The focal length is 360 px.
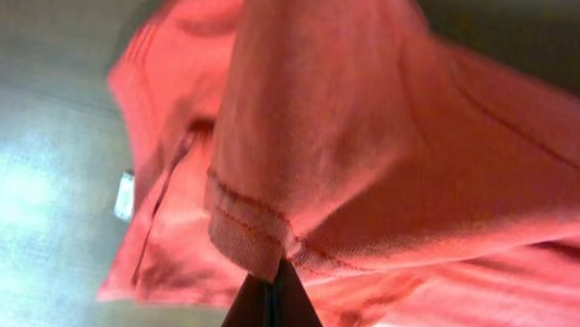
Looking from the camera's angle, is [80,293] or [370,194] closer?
[370,194]

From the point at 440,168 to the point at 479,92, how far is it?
5.3 centimetres

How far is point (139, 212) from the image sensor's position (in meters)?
0.255

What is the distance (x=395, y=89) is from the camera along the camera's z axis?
223mm

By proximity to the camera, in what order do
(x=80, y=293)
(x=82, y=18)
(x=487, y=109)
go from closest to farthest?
(x=82, y=18) → (x=487, y=109) → (x=80, y=293)

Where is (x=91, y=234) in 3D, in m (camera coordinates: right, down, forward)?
(-0.156, 0.056, 0.274)

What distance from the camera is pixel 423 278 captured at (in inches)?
10.89

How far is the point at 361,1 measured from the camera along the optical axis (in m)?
0.199

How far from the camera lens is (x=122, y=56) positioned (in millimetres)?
215

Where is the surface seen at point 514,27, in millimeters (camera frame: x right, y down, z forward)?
(134, -81, 213)

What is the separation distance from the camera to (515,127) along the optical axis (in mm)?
233

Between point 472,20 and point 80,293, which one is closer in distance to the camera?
point 472,20

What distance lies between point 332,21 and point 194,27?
8.1cm

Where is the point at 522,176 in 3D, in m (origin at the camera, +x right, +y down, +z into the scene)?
(0.153, 0.008, 0.238)

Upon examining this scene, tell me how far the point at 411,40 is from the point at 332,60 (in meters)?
0.051

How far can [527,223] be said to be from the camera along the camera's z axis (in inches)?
9.51

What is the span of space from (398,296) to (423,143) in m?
0.131

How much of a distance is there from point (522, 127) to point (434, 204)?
74 millimetres

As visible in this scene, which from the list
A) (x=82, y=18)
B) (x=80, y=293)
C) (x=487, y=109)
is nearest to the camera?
(x=82, y=18)

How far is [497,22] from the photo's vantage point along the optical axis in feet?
0.694

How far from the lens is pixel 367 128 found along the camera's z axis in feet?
0.741

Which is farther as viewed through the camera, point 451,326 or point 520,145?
point 451,326

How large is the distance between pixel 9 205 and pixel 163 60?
0.173 m
